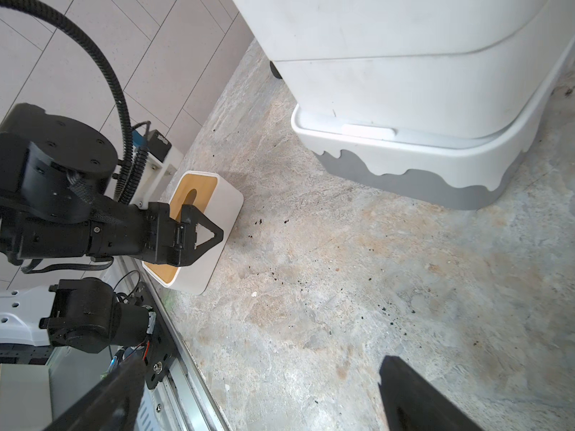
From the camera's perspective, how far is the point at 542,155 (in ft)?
0.746

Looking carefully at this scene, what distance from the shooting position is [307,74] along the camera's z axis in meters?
0.203

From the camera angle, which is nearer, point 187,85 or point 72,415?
point 72,415

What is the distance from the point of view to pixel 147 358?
36.8cm

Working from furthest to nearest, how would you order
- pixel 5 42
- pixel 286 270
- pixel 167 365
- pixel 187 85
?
pixel 187 85 > pixel 5 42 > pixel 167 365 > pixel 286 270

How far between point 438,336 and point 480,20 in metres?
0.199

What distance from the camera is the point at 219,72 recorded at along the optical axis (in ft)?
2.218

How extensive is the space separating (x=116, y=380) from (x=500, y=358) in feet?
0.801

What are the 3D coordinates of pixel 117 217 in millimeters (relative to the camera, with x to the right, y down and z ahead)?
(-167, 2, 219)

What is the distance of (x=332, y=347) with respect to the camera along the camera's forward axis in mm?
247

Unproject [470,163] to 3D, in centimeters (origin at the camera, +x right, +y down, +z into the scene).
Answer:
(11.8, -3.1, 17.3)

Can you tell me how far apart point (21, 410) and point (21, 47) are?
0.687 m

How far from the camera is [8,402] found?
43.2 cm

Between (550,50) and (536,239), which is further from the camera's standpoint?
(536,239)

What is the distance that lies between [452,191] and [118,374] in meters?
0.240

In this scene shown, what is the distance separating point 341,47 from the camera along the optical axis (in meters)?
0.158

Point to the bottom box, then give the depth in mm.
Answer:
(413, 175), 216 mm

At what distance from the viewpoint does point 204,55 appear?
0.638 metres
